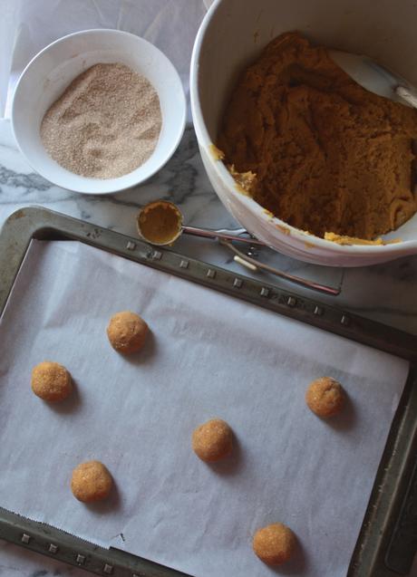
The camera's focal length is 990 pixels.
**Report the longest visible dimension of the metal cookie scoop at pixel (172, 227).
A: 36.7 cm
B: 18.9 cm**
B: 18.9 cm

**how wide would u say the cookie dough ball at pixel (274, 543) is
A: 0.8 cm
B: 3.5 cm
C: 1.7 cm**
B: 3.5 cm

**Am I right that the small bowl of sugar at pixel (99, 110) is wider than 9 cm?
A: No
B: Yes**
B: Yes

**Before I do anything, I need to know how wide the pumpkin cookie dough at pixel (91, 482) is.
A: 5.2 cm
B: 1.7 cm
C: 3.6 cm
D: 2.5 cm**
C: 3.6 cm

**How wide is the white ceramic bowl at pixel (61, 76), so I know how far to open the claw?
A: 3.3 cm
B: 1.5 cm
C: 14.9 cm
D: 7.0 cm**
C: 14.9 cm

